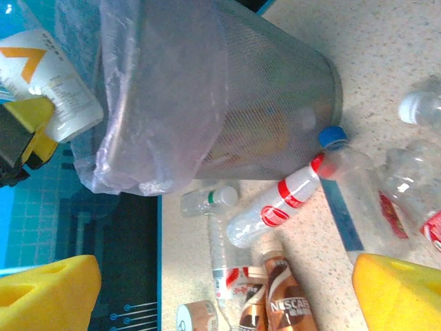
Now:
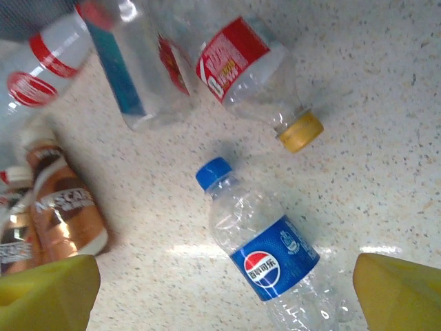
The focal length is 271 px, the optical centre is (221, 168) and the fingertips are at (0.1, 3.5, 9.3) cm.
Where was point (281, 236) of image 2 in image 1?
out of view
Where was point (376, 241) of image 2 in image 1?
out of view
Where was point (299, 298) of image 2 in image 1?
out of view
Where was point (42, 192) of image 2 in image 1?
[275, 296]
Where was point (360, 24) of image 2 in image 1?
out of view
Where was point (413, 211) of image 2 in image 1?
out of view
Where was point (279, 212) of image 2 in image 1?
out of view
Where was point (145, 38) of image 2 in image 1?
[365, 187]
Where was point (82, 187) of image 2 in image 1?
[302, 295]
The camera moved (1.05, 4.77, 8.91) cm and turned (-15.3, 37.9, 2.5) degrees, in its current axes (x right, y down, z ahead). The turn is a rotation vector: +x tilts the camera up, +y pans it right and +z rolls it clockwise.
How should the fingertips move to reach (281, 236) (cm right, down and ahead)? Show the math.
In image 1: out of view, so can't triangulate
Estimated depth ≈ 19.3 cm
Right of the camera = (x - centre x) · depth / focal length = (281 - 221) · 19.3 / 271 = 4.3 cm
Down from the camera = (y - centre y) · depth / focal length = (236 - 168) · 19.3 / 271 = 4.8 cm
Offset = (right, down, depth) - fingertips = (4.3, 4.8, 19.3) - (0.1, 3.5, 9.3) = (4.2, 1.3, 10.0) cm
Would the fingertips close on that exact spot? no
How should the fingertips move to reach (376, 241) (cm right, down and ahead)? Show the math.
In image 1: out of view, so can't triangulate
Estimated depth ≈ 21.6 cm
Right of the camera ≈ 12.5 cm
Down from the camera ≈ 5.9 cm
Offset = (right, down, depth) - fingertips = (12.5, 5.9, 21.6) - (0.1, 3.5, 9.3) = (12.4, 2.4, 12.3) cm
Would the fingertips close on that exact spot? no
